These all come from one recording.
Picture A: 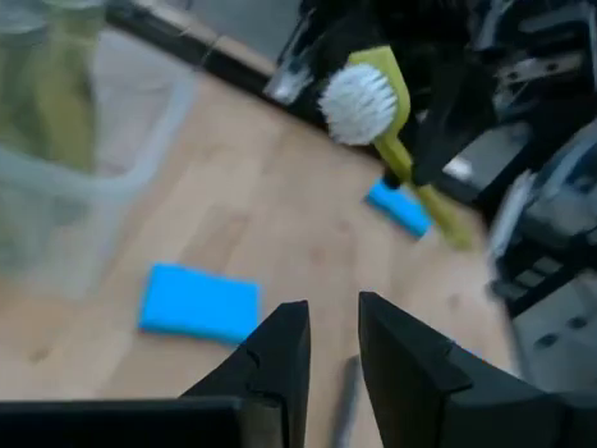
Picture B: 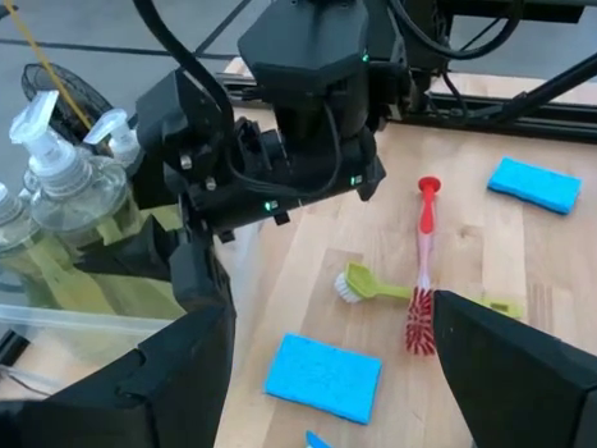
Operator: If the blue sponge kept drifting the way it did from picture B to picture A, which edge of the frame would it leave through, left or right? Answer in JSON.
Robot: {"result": "left"}
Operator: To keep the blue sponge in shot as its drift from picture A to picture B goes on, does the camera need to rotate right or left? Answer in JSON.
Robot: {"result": "right"}
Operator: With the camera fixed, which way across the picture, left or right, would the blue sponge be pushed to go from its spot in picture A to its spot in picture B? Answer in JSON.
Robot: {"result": "right"}
